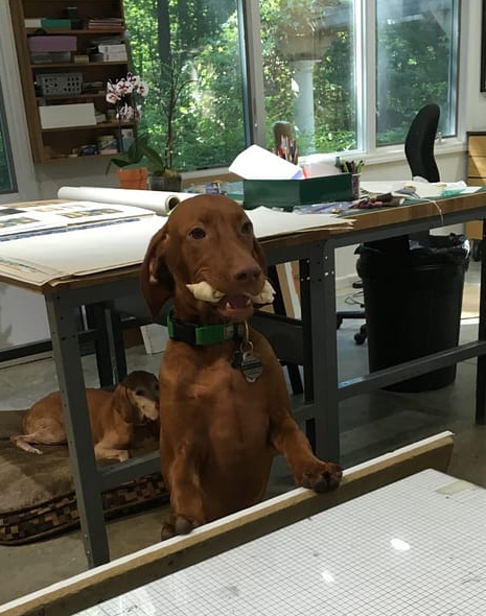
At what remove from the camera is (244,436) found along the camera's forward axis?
4.22 feet

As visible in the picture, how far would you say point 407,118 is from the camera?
5162 millimetres

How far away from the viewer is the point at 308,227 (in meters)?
1.72

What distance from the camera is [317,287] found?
6.04ft

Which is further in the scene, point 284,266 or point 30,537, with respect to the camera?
point 284,266

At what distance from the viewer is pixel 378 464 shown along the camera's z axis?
3.60 feet

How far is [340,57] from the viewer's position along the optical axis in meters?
4.76

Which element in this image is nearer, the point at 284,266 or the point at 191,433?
the point at 191,433

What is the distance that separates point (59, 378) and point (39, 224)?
65 cm

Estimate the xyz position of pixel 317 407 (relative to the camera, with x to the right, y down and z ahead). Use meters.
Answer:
(0.19, 0.26, 1.91)

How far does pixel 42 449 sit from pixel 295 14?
3.24 meters

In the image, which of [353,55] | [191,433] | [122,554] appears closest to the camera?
[191,433]

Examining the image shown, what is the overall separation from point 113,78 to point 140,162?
561mm

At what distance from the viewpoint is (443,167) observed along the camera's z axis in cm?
526

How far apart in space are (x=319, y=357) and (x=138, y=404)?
21.4 inches

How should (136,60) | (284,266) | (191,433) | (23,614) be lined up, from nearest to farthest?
(23,614) → (191,433) → (284,266) → (136,60)

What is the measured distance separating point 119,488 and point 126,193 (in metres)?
0.90

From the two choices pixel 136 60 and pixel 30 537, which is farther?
pixel 136 60

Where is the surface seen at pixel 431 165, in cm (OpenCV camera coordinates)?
(85, -64, 327)

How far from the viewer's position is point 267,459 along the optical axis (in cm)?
135

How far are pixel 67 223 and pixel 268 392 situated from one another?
0.96 meters

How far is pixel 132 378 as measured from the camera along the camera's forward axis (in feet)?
6.97

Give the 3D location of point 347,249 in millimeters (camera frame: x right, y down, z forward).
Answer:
(683, -386, 4771)
